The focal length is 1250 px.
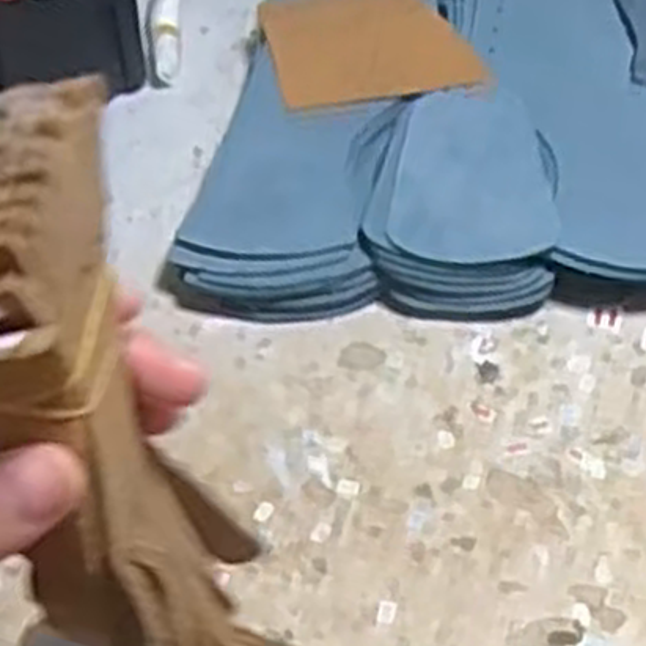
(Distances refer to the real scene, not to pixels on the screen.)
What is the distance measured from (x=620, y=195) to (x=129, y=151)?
0.684 feet

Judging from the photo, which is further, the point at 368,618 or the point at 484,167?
the point at 484,167

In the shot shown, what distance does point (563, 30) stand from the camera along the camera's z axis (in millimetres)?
542

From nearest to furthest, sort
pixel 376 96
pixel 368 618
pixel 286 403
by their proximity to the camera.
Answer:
pixel 368 618, pixel 286 403, pixel 376 96

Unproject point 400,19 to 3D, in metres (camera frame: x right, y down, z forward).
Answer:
(0.034, -0.132, 0.543)

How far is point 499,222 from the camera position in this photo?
47.3 centimetres

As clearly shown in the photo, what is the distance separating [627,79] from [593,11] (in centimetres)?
4.4

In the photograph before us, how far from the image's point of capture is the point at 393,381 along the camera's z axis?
0.47 metres

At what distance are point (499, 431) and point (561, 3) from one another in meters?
0.21

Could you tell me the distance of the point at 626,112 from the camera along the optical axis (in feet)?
1.67

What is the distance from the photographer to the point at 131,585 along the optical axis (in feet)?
0.81

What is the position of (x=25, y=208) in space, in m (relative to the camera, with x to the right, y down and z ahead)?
(-0.047, -0.018, 0.199)

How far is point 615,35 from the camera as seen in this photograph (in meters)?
0.54

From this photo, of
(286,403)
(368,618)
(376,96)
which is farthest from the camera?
(376,96)

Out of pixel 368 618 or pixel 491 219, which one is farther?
pixel 491 219

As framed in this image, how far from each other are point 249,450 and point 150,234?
0.372 feet

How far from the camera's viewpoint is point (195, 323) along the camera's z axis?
0.49m

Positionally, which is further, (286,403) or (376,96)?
(376,96)

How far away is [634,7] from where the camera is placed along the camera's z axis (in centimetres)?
54.9

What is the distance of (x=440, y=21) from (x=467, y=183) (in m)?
0.09

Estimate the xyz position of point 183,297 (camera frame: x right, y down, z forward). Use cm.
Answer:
(-5.4, -1.0, 48.9)

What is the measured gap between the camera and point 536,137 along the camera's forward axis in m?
0.50

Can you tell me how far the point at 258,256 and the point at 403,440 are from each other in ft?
0.29
